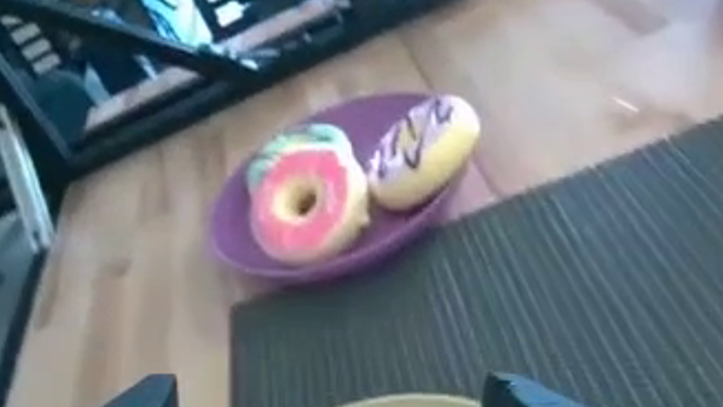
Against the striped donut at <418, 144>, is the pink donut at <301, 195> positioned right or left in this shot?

left

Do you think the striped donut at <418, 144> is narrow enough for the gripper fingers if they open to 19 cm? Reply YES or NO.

YES

